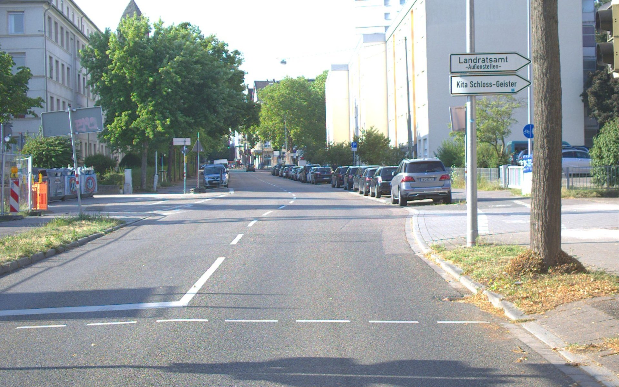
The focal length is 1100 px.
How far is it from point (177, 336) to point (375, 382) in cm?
256

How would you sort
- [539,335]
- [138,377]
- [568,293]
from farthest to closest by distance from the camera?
[568,293]
[539,335]
[138,377]

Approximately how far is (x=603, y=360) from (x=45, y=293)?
808 centimetres

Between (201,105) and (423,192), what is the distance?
31941mm

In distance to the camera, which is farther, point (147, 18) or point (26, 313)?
point (147, 18)

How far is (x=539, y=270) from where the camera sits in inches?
510

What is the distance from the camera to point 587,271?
42.5 ft

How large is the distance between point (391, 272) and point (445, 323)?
4.80m

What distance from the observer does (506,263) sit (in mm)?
15643

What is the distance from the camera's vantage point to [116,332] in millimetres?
10463

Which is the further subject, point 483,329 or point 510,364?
point 483,329

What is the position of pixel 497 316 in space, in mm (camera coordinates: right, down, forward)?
(1984, 1308, 11493)

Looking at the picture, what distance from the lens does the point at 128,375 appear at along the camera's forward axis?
26.7 feet

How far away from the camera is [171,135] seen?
262 feet

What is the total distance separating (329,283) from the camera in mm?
14314

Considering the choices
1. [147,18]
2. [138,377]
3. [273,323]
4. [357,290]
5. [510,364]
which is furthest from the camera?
[147,18]

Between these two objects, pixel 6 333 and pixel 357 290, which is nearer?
pixel 6 333

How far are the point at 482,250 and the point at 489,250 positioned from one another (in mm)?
121

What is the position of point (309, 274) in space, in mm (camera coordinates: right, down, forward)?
(20, 1196, 15625)

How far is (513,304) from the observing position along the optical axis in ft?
38.6

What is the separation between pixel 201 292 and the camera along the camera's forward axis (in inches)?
524

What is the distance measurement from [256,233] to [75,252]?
409 centimetres

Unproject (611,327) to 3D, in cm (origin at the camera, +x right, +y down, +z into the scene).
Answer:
(273, 123, 991)
